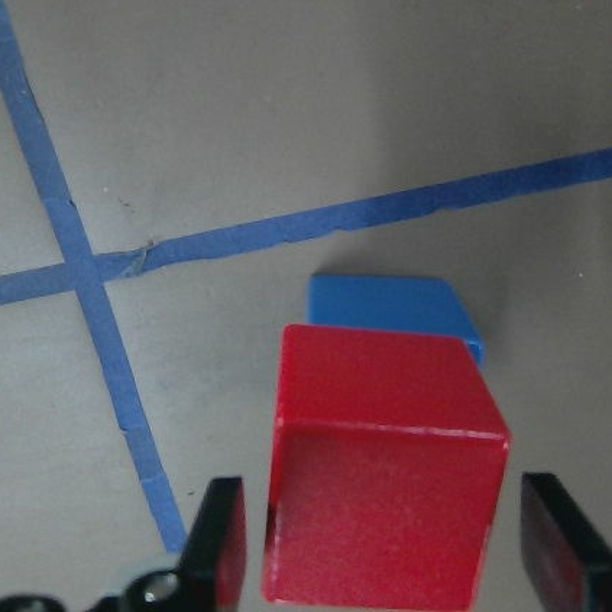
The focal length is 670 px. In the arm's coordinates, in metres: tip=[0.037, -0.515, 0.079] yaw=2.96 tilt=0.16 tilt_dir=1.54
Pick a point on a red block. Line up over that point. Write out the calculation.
Red block: pixel (391, 431)
Going straight down, the gripper lands at: (380, 507)
Offset right in the picture ≈ 0.001 m
Offset up in the picture ≈ 0.029 m
Picture right, in the arm's axes = (cos(yaw), sin(yaw)) = (cos(2.96), sin(2.96)) = (-0.984, 0.181)
Picture up, in the arm's axes = (-sin(yaw), cos(yaw)) = (-0.181, -0.984)
Move = offset right * picture right + offset up * picture up = 0.001 * (-0.984, 0.181) + 0.029 * (-0.181, -0.984) = (-0.006, -0.028) m
New position = tip + move = (0.037, -0.515) + (-0.006, -0.028) = (0.031, -0.543) m
Distance to move = sqrt((-0.006)^2 + (-0.028)^2) = 0.029 m
Already lined up (within 0.02 m)? 0.029 >= 0.02, so no
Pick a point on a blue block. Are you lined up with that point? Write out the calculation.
Blue block: pixel (397, 304)
Going straight down, the gripper lands at: (380, 507)
Offset right in the picture ≈ 0.012 m
Offset up in the picture ≈ 0.031 m
Picture right, in the arm's axes = (cos(yaw), sin(yaw)) = (cos(2.96), sin(2.96)) = (-0.984, 0.181)
Picture up, in the arm's axes = (-sin(yaw), cos(yaw)) = (-0.181, -0.984)
Move = offset right * picture right + offset up * picture up = 0.012 * (-0.984, 0.181) + 0.031 * (-0.181, -0.984) = (-0.017, -0.028) m
New position = tip + move = (0.037, -0.515) + (-0.017, -0.028) = (0.020, -0.543) m
Distance to move = sqrt((-0.017)^2 + (-0.028)^2) = 0.033 m
Lined up (within 0.02 m)? 0.033 >= 0.02, so no
